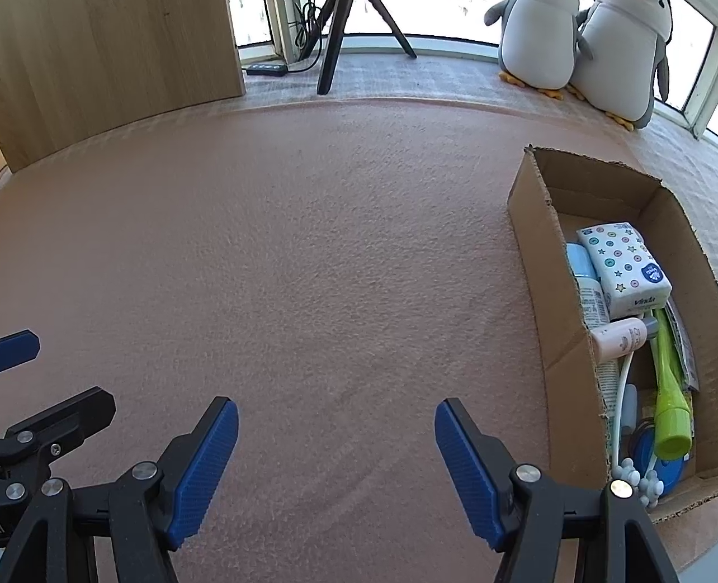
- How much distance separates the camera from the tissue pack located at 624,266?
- about 7.3 inches
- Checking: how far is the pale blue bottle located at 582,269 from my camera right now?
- about 7.9 inches
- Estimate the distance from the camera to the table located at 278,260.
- about 9.9 inches
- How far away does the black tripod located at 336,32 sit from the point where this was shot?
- about 13.4 inches
